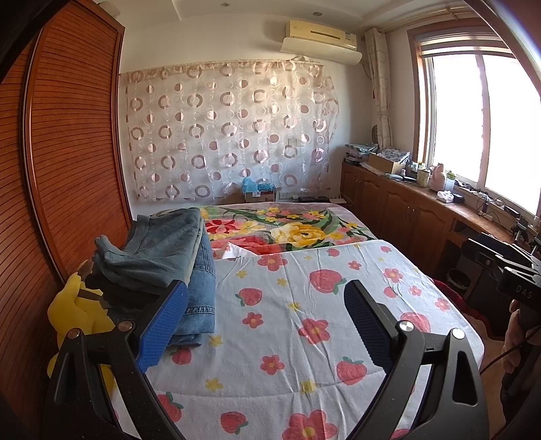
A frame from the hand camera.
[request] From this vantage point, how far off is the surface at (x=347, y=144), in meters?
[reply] 1.937 m
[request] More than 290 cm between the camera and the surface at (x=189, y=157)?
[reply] no
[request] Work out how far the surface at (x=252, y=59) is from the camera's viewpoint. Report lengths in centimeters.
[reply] 142.9 cm
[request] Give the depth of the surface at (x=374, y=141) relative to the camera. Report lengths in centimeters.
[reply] 188.2 cm
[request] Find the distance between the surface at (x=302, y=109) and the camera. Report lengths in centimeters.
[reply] 171.8 cm
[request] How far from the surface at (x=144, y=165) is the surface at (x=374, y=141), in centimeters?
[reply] 231.3 cm
